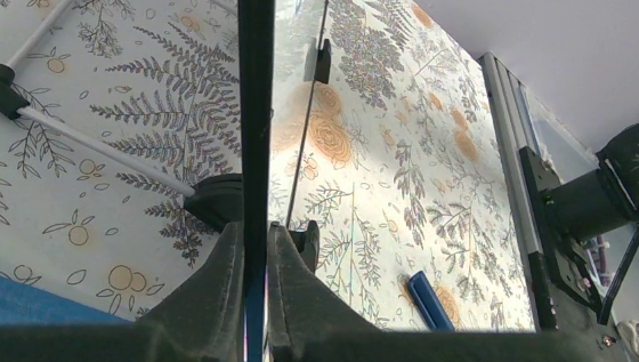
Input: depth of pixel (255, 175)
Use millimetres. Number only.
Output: 117
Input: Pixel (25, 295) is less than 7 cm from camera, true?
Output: no
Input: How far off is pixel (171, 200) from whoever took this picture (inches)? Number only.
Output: 9.4
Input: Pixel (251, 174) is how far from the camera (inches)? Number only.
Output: 4.6
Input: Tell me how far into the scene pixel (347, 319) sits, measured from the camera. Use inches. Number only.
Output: 3.2
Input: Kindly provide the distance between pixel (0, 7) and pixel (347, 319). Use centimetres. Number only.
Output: 24.1
